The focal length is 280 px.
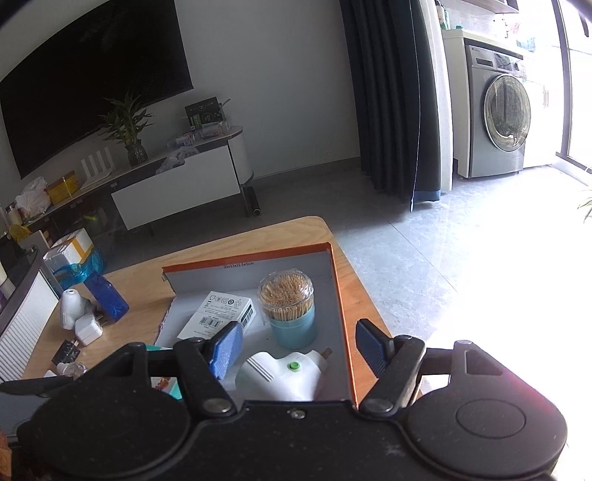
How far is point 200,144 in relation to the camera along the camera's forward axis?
110.9 cm

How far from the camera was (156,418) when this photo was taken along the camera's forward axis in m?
0.05

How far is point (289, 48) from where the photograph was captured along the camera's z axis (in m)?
1.17

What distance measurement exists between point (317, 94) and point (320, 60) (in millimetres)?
208

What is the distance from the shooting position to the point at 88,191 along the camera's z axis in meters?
1.08

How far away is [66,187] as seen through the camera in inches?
44.77

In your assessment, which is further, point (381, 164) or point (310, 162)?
point (310, 162)

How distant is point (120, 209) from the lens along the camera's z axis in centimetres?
107.2

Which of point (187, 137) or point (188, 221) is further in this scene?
point (188, 221)

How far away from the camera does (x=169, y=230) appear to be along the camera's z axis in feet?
4.72

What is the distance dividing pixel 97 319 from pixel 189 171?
89.6 cm

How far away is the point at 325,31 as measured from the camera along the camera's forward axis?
3.711 feet

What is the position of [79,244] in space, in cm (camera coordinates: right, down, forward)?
(-109.8, -8.2, 106.9)

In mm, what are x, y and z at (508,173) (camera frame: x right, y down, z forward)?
(1391, -575, 1369)

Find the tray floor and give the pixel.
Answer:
(329, 307)

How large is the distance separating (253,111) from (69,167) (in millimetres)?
1207

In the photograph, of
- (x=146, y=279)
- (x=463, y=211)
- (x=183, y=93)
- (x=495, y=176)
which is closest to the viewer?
(x=146, y=279)

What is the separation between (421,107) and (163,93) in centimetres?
125.8
